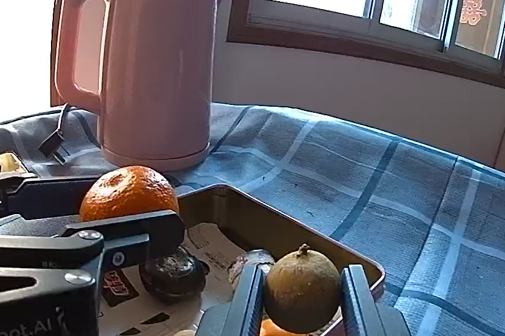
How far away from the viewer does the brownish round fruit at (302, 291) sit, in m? 0.109
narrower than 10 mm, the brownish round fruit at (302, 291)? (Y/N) N
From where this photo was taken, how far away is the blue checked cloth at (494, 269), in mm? 303
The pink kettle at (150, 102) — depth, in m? 0.374
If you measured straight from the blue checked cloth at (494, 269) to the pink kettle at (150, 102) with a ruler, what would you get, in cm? 38.5
